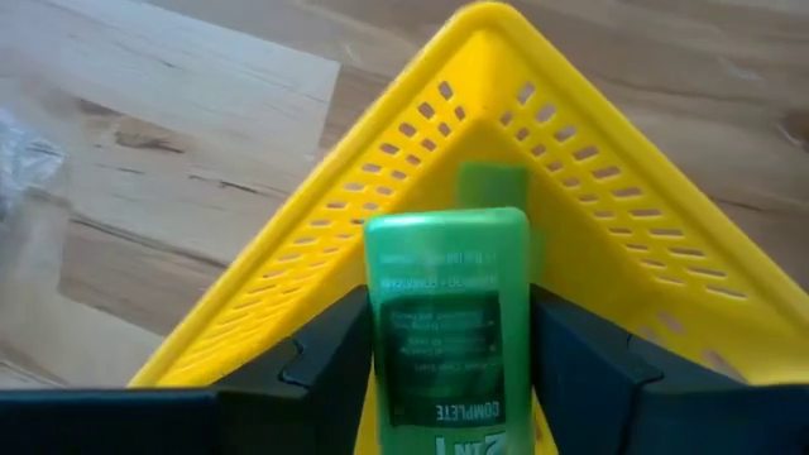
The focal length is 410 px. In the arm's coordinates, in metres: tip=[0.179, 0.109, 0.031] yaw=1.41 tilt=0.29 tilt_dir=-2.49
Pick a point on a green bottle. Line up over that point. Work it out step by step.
Green bottle: pixel (445, 330)
Going straight down, the gripper lands at: (452, 296)
Error right in the picture ≈ 0.001 m
Error up in the picture ≈ 0.000 m
Picture right, in the arm's axes = (cos(yaw), sin(yaw)) = (cos(1.41), sin(1.41)) = (0.160, 0.987)
Picture up, in the arm's axes = (-sin(yaw), cos(yaw)) = (-0.987, 0.160)
Move = error right × picture right + error up × picture up = 0.001 × (0.160, 0.987) + 0.000 × (-0.987, 0.160) = (0.000, 0.001) m
Target = tip + move = (0.179, 0.109) + (0.000, 0.001) = (0.179, 0.110) m
Length of the move = √(0.000² + 0.001²) = 0.001 m
Lined up before moving (within 0.02 m)? 0.001 < 0.02, so yes
